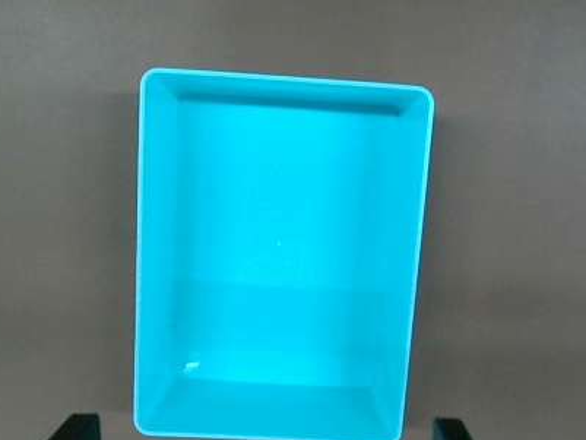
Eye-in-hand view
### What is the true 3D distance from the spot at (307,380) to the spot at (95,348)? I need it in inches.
8.6

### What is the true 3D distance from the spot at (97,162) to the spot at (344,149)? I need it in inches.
9.5

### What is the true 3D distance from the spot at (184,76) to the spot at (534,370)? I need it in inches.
17.6

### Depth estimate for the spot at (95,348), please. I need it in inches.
22.9

